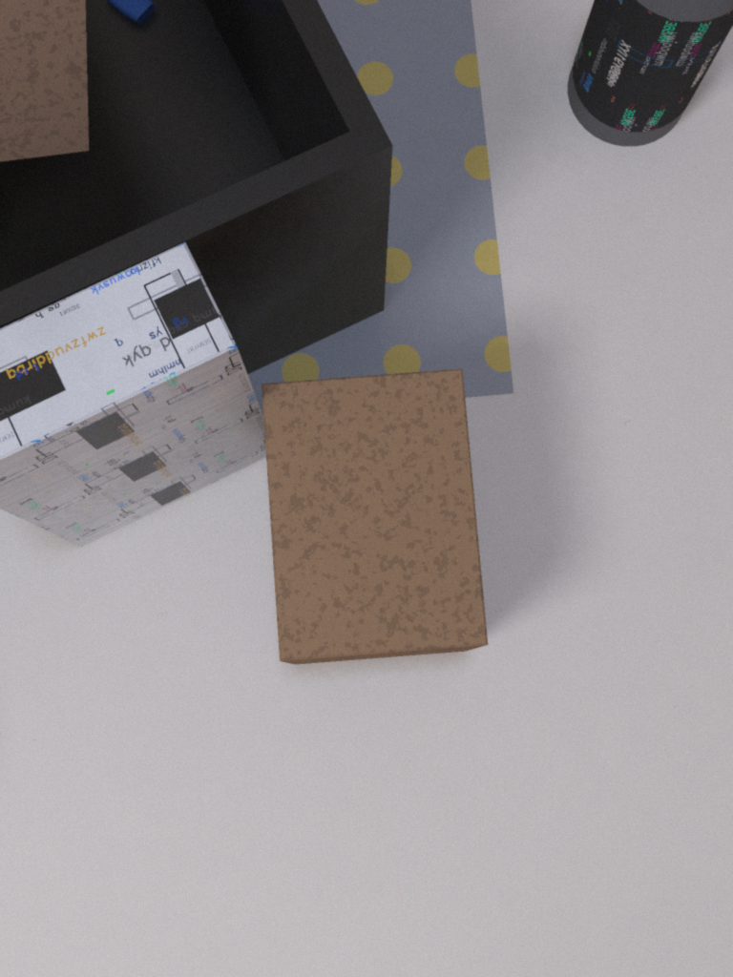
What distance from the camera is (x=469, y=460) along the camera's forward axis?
0.436 m

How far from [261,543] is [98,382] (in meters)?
0.178

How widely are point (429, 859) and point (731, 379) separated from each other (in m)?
0.248

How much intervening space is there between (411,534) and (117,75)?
10.88 inches

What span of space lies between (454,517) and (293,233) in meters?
0.114

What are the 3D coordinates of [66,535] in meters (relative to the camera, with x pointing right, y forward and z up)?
(-0.122, 0.493, -0.019)

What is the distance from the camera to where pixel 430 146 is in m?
0.557

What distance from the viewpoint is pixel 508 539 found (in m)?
0.528

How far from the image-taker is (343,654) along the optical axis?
1.395ft

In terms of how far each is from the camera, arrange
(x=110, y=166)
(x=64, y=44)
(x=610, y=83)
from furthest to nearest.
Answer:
1. (x=110, y=166)
2. (x=610, y=83)
3. (x=64, y=44)

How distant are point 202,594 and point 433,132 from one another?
23.7cm

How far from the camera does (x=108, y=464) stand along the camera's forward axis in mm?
421

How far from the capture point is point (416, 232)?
550 mm

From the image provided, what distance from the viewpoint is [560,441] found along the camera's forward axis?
1.756ft

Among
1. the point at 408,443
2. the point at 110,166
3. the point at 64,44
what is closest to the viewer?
the point at 64,44

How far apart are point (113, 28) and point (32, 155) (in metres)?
0.194

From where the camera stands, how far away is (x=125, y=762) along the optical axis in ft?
1.683

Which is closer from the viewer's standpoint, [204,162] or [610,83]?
[610,83]

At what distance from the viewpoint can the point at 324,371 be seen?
1.771 ft

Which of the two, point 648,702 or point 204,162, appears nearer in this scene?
point 648,702

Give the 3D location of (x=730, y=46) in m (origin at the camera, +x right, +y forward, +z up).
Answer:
(0.170, 0.565, 0.207)

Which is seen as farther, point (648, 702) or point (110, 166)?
point (110, 166)

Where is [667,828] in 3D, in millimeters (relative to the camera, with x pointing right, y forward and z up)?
(127, 509, -143)
